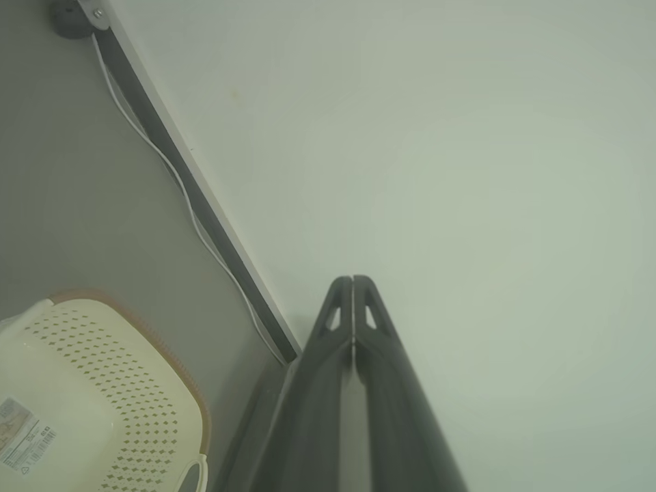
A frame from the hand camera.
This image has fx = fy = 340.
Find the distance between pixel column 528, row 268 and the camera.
707 mm
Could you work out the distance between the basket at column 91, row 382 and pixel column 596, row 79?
906 mm
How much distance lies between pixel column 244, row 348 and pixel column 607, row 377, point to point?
967 mm
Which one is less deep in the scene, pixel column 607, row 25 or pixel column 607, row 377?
pixel column 607, row 25
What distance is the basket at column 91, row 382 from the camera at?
483 mm
